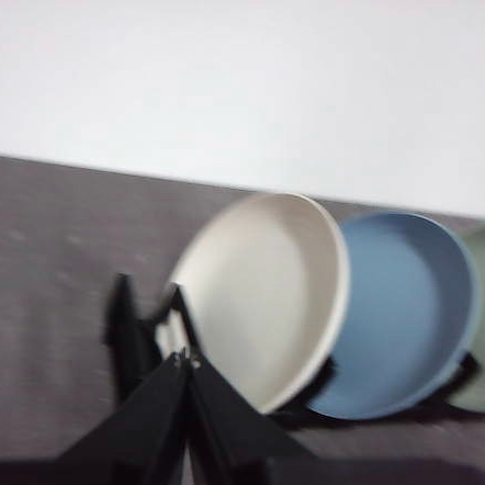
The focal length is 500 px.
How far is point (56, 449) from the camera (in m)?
0.379
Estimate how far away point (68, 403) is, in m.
0.415
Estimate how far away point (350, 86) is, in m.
0.775
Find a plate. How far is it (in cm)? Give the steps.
Pixel: (410, 324)
Edge pixels: (384, 415), (420, 216)
Apparent size = sqrt((420 - 384)**2 + (415 - 216)**2) = 202 px
True size ~ 18.3 cm
Depth = focal length * true size / apparent size = 500 * 18.3 / 202 = 45.3 cm
